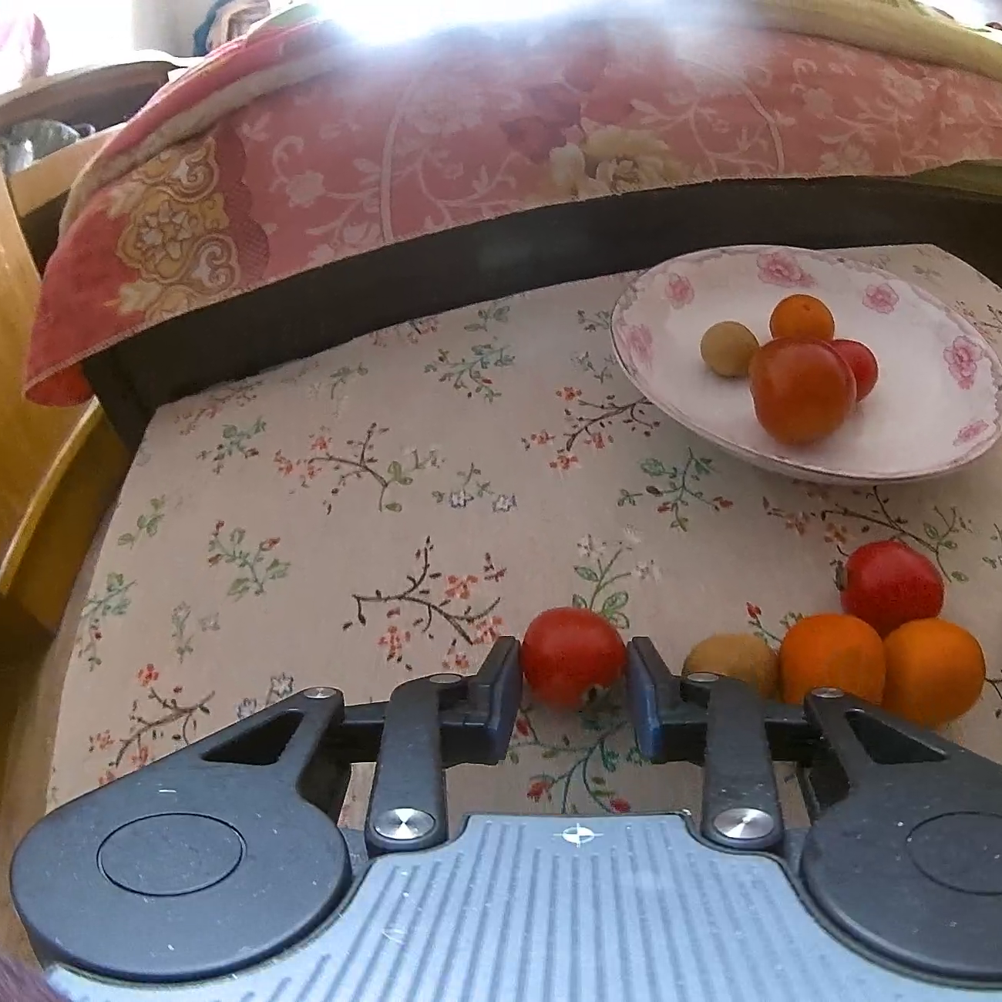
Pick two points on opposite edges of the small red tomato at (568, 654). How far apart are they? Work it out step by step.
True size ≈ 2.5 cm
Edges: (540, 613), (594, 690)
Apparent size = √((594 − 540)² + (690 − 613)²) = 94 px
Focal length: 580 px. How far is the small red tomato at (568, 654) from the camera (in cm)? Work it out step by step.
Depth = focal length × true size ÷ apparent size = 580 × 2.5 ÷ 94 = 15.4 cm
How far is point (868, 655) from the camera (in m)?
0.134
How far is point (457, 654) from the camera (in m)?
0.177
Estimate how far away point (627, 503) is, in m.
0.216
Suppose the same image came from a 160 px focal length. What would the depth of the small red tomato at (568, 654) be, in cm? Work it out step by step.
Depth = focal length × true size ÷ apparent size = 160 × 2.5 ÷ 94 = 4.3 cm
